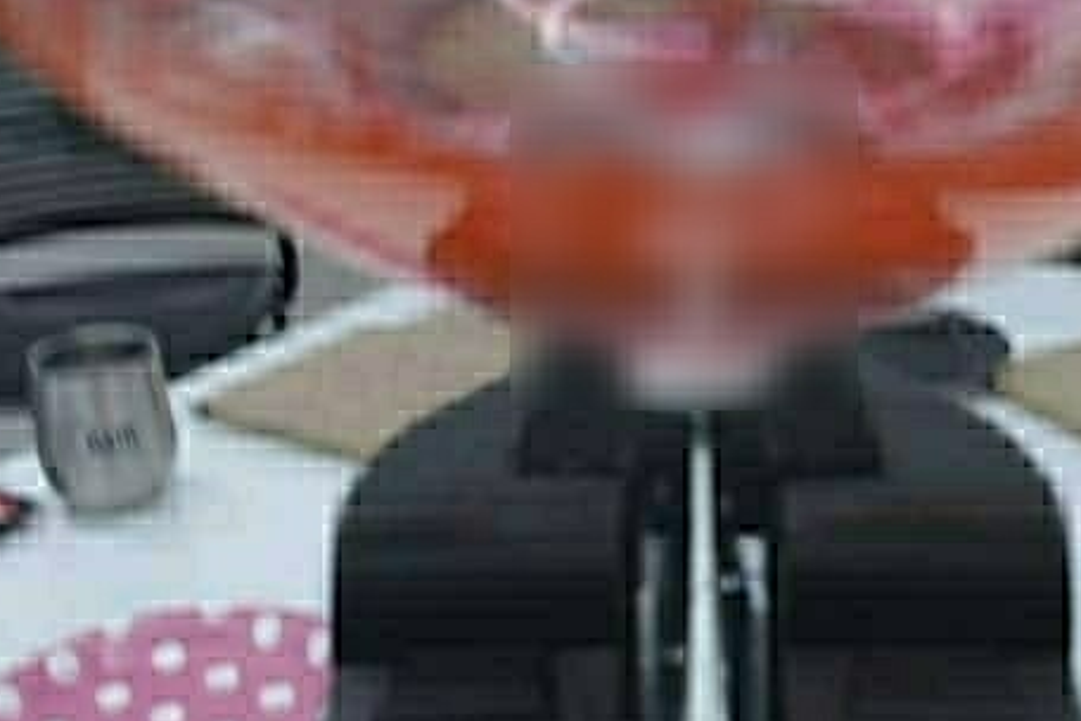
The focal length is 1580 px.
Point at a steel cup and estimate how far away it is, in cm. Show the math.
Location: (98, 416)
Edges: (35, 431), (170, 406)
Size in the image = sqrt((170 - 35)**2 + (431 - 406)**2) = 137 px
Actual size ~ 8.1 cm
Distance from the camera = focal length * actual size / size in the image = 1580 * 8.1 / 137 = 93.4 cm
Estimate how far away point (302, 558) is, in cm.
93.7
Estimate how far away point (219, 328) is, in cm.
204.1
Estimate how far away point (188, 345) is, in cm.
201.7
